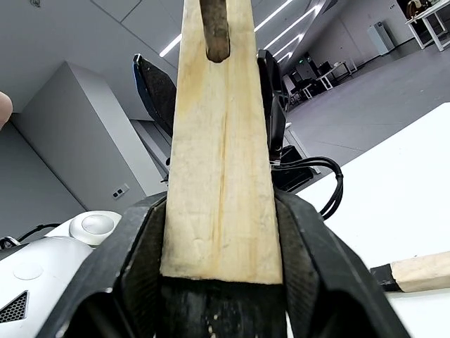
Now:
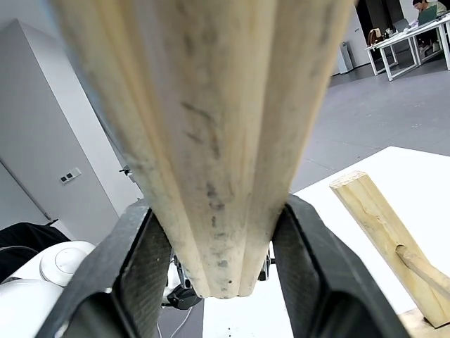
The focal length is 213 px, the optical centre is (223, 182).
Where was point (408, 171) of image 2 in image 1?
out of view
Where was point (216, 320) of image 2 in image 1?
hidden
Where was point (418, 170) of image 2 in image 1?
out of view
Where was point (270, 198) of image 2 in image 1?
moved
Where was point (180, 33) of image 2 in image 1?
out of view
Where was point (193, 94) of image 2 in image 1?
out of view
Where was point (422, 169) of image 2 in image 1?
out of view
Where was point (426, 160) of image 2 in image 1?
out of view
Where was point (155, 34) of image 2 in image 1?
out of view
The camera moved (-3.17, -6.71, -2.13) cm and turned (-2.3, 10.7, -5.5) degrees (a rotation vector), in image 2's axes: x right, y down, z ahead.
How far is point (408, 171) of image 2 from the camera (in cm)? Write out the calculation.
Match in image 1: out of view, so can't triangulate
Depth ~ 55.2 cm
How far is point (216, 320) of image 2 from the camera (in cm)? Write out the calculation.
Match in image 1: hidden, so can't triangulate
Depth ~ 46.1 cm
